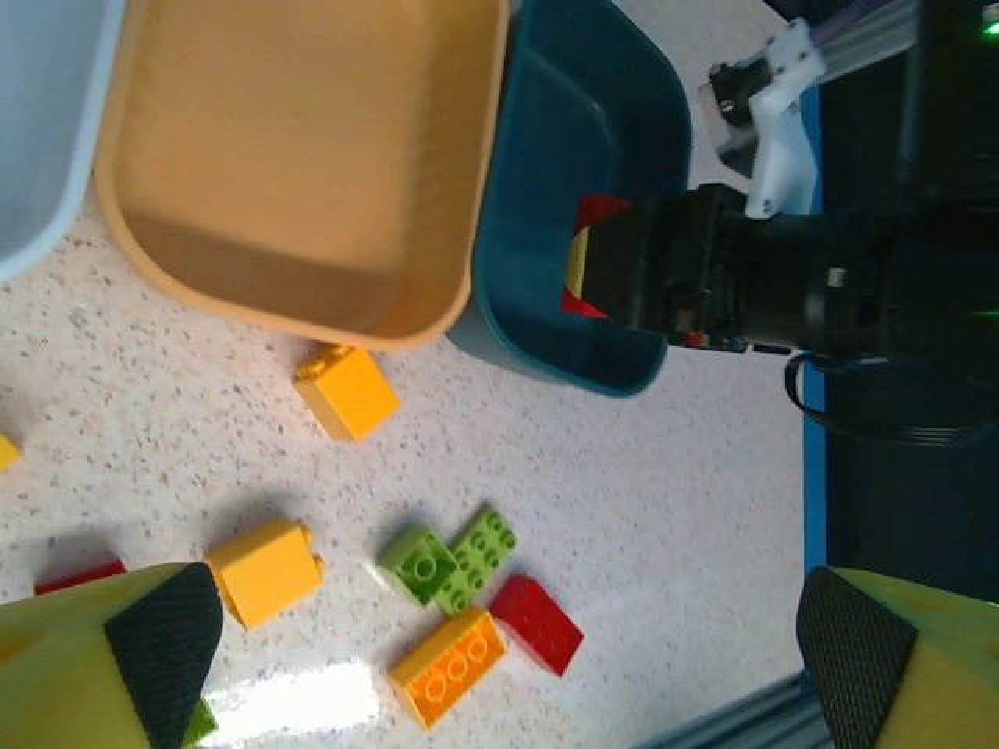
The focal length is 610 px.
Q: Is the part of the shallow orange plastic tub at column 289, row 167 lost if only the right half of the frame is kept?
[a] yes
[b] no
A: [a]
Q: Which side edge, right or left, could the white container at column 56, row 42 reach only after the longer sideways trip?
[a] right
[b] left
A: [a]
